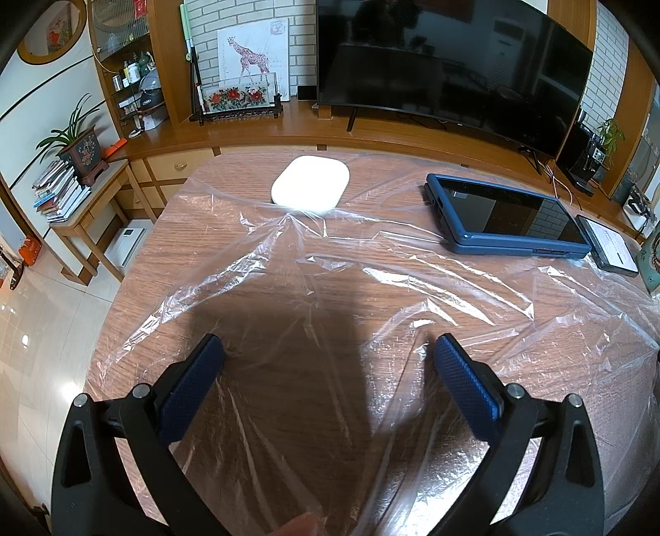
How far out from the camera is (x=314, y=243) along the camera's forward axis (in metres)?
0.145

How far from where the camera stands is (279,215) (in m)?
0.156

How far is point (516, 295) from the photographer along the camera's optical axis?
0.124m

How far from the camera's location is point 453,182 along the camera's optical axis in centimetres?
16.1

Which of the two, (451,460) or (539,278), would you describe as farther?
(539,278)

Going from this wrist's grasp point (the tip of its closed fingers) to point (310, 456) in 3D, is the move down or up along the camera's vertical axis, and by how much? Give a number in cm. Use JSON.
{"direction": "down", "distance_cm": 4.2}

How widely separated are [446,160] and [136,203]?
1688mm

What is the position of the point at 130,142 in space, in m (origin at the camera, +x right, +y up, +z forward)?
(-1.207, 0.779, 1.049)

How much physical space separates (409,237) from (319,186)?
0.211 feet

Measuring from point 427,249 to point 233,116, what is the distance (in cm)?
123.0

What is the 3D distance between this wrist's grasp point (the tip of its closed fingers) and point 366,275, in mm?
38

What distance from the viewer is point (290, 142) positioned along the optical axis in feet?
2.898

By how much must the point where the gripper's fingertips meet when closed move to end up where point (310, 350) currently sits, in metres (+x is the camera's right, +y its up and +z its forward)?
(-0.008, -0.002, -0.020)

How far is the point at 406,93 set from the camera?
793mm

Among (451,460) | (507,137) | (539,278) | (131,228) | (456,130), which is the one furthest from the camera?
(131,228)

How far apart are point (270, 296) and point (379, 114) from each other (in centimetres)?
116.7

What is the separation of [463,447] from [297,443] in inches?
2.92

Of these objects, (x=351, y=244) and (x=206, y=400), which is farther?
(x=351, y=244)

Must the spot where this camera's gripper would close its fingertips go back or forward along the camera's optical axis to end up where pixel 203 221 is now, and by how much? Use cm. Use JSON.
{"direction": "forward", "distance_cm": 2.6}

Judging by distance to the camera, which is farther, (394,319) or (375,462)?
(394,319)

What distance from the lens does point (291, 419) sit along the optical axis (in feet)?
0.302

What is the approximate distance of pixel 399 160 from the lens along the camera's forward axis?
19.9 centimetres

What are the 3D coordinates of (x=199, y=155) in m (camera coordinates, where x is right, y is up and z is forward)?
(-0.583, 0.519, 0.958)

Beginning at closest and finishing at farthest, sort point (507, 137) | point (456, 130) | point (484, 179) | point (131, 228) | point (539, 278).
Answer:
point (539, 278) → point (484, 179) → point (507, 137) → point (456, 130) → point (131, 228)

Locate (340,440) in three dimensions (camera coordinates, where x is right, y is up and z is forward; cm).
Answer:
(0.5, -7.0, 8.7)

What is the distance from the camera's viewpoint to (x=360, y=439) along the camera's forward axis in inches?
3.43

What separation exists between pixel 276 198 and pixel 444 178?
12.0cm
